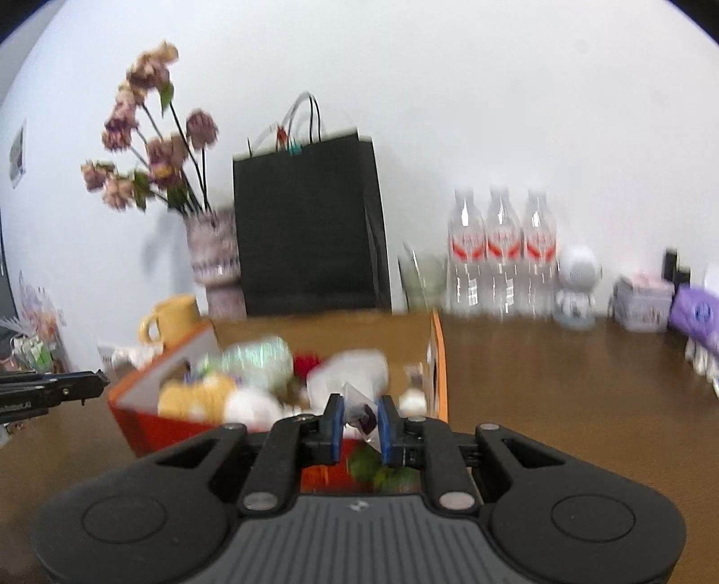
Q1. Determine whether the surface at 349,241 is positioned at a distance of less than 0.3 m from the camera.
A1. no

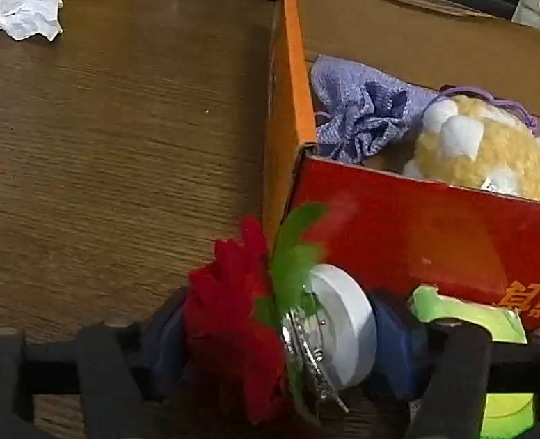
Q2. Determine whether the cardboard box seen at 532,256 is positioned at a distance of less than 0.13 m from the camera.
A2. no

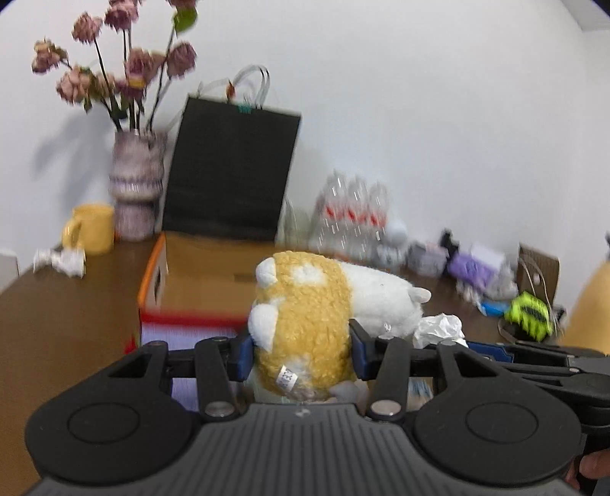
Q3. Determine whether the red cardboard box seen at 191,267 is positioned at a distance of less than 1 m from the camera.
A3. yes

